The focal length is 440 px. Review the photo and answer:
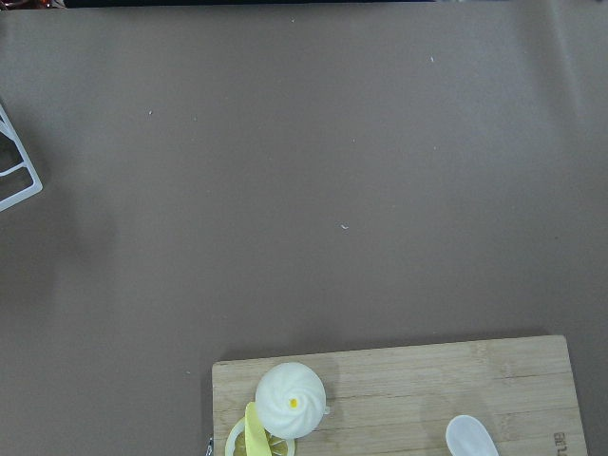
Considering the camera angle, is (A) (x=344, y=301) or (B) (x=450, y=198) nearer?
(A) (x=344, y=301)

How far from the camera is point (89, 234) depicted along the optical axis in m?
0.425

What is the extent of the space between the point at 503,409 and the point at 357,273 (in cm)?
17.9

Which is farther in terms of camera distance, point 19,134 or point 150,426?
point 19,134

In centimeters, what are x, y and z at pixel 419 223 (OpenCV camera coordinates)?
(11.7, -0.7, 44.9)

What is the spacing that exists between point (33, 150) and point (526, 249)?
507 mm

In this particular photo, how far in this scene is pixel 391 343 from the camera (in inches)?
16.51

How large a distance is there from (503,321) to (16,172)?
0.495m

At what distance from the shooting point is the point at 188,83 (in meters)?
0.470

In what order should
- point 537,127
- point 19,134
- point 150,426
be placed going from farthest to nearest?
point 537,127 > point 19,134 > point 150,426

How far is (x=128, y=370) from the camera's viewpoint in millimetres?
397

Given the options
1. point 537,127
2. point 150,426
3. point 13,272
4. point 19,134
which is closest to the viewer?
point 150,426

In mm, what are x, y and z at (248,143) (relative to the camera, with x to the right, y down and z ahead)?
(-58, -90, 458)

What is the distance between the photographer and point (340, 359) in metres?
0.399

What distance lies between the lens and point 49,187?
0.434 metres

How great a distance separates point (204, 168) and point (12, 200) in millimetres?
184

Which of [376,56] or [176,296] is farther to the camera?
[376,56]

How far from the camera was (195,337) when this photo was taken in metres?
0.407

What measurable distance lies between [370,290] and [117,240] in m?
0.248

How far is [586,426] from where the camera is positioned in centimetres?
41.2

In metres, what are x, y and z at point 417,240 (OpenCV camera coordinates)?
(0.114, 0.010, 0.444)

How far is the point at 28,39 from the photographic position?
47.2 centimetres

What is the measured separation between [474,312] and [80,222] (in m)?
0.392
